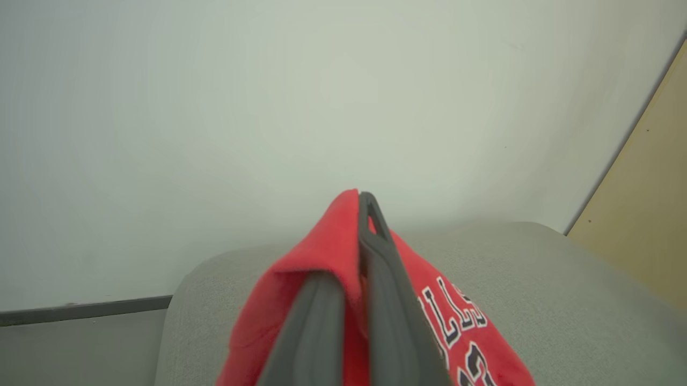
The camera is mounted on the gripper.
- Work out how far pixel (x=562, y=115) is from the camera's viewpoint. In cm, please. Round it.
- 76cm
- Work out how far pixel (x=610, y=335) is from the camera's viewpoint. In cm, please. Round it.
- 43cm
- Work out how far pixel (x=619, y=62) is from the camera's viewpoint. In cm, please. Round it.
- 71cm
- Work out how far pixel (x=248, y=93) is from the camera's viewpoint. In cm, please. Round it.
- 53cm
